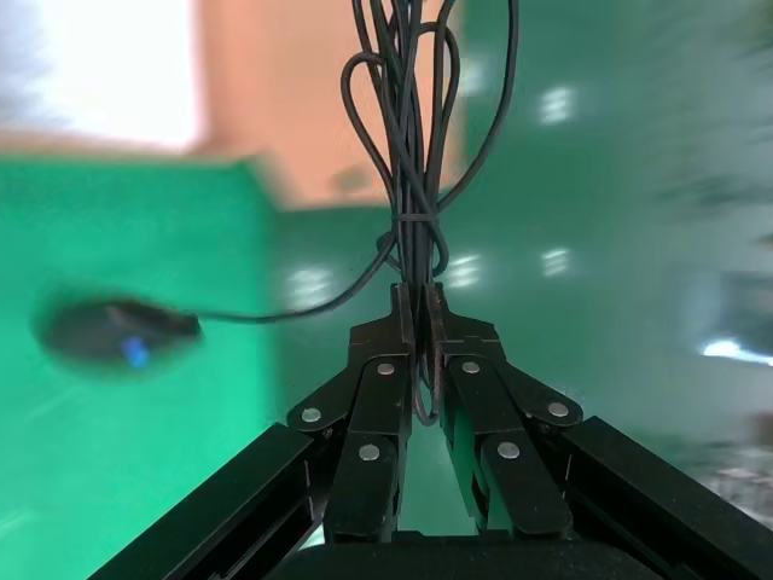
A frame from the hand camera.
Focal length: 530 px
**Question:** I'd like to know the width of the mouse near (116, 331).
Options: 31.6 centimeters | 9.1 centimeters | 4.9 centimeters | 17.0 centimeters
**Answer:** 4.9 centimeters

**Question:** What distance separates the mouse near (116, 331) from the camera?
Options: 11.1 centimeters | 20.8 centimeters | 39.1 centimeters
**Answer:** 39.1 centimeters

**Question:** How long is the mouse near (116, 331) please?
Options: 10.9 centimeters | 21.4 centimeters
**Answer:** 10.9 centimeters

